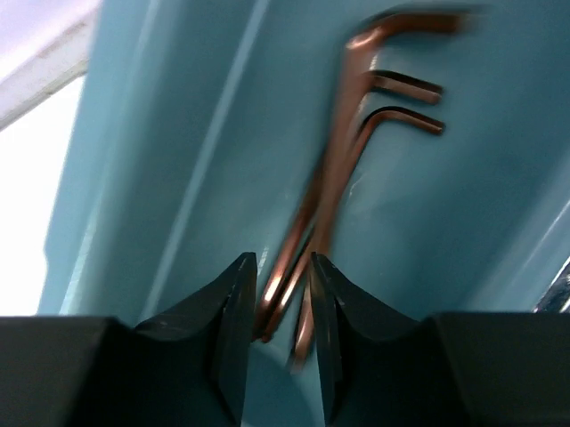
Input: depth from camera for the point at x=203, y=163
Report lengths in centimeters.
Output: ~14.6 centimeters
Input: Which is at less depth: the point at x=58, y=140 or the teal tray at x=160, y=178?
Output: the teal tray at x=160, y=178
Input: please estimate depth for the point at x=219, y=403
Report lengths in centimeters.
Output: ~7.3 centimeters
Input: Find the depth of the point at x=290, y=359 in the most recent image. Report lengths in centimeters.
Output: ~20.4 centimeters
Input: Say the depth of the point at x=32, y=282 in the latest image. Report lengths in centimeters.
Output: ~25.4 centimeters
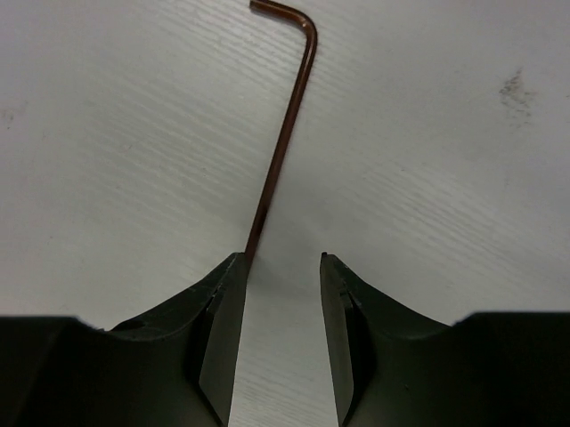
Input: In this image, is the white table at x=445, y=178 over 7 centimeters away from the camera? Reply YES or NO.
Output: YES
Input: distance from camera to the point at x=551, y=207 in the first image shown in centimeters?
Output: ~14.8 centimeters
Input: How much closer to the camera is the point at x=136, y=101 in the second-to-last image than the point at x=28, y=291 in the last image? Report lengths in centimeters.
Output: 6.0 centimeters
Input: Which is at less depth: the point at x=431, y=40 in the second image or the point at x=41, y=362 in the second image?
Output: the point at x=41, y=362 in the second image
